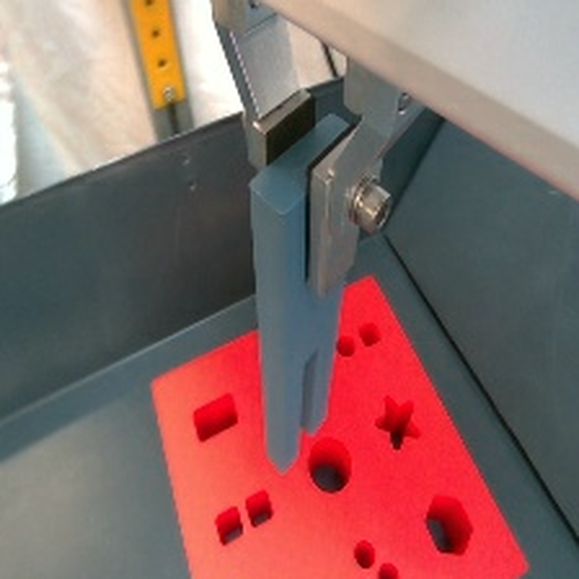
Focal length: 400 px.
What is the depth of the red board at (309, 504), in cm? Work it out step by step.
Physical size ≈ 22.7 cm
Endpoints: (189, 562), (459, 432)
Apparent size = √((459 − 189)² + (562 − 432)²) = 300 px
Distance = focal length × physical size / apparent size = 400 × 22.7 / 300 = 30.3 cm
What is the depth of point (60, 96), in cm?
41.3
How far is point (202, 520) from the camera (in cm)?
30.6
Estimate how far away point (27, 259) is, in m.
0.33
